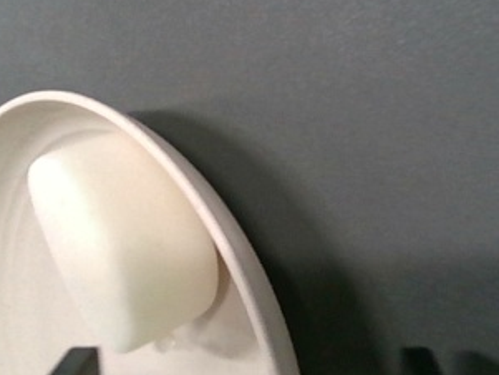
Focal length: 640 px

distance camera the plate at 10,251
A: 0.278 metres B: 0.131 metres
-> A: 0.278 metres
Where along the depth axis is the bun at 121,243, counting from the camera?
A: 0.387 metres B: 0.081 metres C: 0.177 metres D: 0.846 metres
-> C: 0.177 metres
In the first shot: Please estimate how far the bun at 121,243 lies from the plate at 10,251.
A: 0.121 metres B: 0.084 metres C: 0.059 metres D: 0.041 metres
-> A: 0.121 metres
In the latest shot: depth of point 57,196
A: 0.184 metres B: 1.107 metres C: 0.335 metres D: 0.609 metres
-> A: 0.184 metres
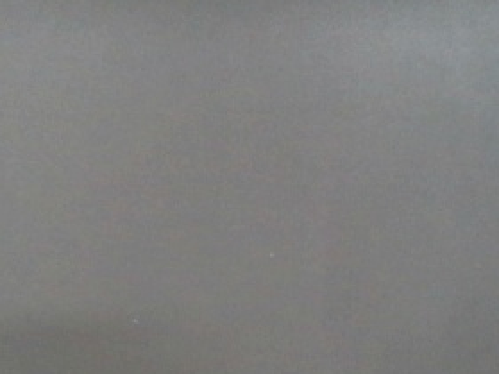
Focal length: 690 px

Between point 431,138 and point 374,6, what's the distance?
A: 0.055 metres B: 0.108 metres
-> B: 0.108 metres
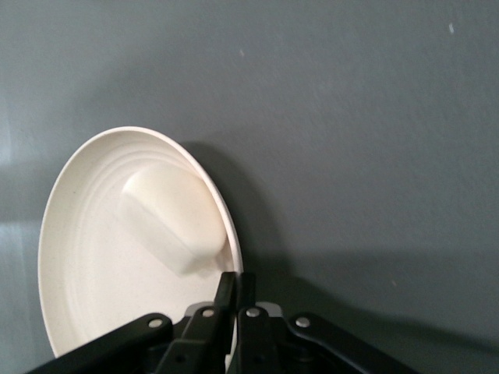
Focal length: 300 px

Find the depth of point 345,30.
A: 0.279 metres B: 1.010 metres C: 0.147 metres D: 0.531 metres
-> C: 0.147 metres
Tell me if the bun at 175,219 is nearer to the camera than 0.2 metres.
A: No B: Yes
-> B: Yes
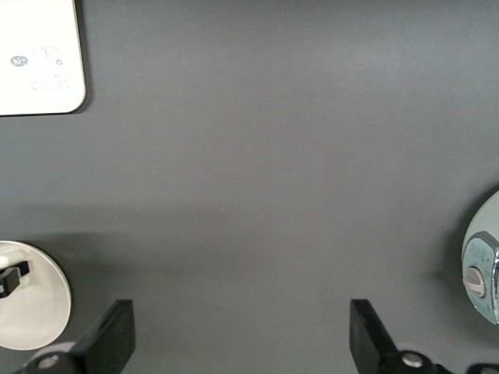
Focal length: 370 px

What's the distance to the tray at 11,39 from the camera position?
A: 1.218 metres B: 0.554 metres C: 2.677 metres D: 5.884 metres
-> B: 0.554 metres
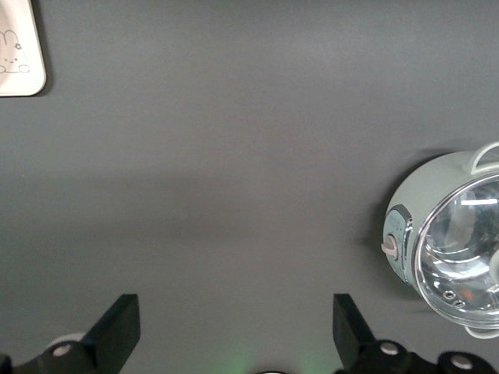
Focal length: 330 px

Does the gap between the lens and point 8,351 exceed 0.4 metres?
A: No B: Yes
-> B: Yes
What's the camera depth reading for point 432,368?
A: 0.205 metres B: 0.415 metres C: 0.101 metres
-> C: 0.101 metres
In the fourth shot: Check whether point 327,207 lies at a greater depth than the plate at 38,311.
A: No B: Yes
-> A: No
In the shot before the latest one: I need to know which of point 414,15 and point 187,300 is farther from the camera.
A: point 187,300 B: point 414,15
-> A: point 187,300
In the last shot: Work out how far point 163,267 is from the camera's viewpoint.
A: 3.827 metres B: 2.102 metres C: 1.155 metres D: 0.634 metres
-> D: 0.634 metres
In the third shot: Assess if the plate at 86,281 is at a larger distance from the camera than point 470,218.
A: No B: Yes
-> B: Yes
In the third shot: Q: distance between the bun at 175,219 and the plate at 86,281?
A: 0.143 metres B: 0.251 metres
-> A: 0.143 metres
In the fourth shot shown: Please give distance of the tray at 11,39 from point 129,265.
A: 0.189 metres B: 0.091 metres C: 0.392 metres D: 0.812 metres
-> C: 0.392 metres
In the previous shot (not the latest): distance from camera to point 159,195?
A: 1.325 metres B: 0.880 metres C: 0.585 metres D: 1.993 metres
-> C: 0.585 metres
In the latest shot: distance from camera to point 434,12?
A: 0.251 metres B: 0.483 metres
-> B: 0.483 metres
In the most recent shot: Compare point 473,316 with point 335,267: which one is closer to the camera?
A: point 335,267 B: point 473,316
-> B: point 473,316
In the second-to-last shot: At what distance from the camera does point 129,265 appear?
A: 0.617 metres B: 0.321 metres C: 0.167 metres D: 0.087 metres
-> A: 0.617 metres
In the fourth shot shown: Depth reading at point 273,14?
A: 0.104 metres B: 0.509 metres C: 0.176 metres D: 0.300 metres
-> B: 0.509 metres
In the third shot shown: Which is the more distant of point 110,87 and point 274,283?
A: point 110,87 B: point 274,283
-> A: point 110,87
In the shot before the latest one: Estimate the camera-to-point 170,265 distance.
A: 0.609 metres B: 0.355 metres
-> A: 0.609 metres
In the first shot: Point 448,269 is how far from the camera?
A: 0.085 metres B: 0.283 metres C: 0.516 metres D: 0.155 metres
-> D: 0.155 metres
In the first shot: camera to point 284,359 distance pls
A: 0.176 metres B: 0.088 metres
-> A: 0.176 metres
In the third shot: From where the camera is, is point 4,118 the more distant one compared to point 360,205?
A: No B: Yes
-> B: Yes
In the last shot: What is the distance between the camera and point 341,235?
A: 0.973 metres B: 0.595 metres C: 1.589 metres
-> B: 0.595 metres
